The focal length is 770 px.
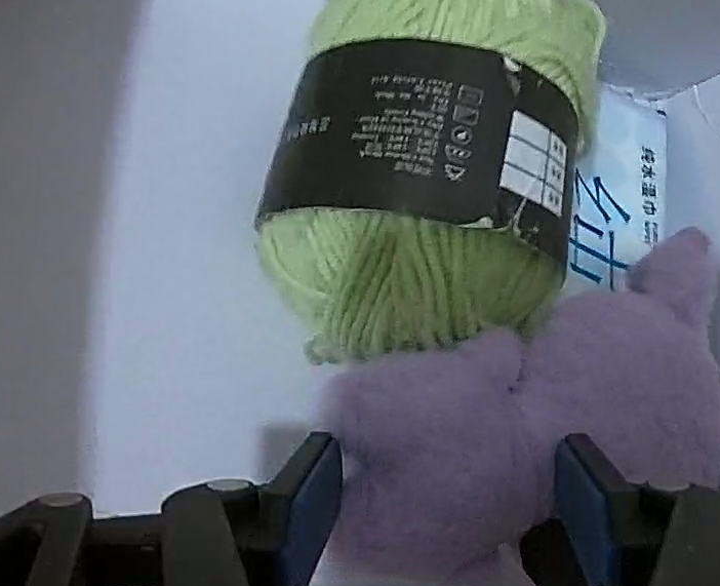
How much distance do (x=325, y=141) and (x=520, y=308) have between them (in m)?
0.058

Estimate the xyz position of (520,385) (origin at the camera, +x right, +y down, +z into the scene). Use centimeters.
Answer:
(3.5, 2.0, 16.2)

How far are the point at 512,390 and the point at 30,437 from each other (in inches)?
4.70

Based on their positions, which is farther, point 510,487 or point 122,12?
point 122,12

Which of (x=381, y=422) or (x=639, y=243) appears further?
(x=639, y=243)

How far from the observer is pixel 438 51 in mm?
163

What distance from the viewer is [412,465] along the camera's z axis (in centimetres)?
14.9

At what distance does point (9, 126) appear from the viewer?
18.8cm

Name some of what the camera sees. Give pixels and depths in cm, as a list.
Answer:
- blue-printed tissue pack (617, 235): 24.6 cm
- green yarn ball (438, 173): 15.9 cm

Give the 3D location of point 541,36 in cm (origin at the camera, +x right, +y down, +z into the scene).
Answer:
(4.2, -6.1, 17.2)

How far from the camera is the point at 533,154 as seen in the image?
164 mm

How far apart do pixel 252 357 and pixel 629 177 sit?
0.473ft

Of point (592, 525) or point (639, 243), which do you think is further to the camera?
point (639, 243)

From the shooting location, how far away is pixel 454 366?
6.25 inches

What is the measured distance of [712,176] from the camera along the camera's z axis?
0.835 ft

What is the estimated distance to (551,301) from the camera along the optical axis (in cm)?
17.2

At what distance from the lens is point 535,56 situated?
16.9 cm
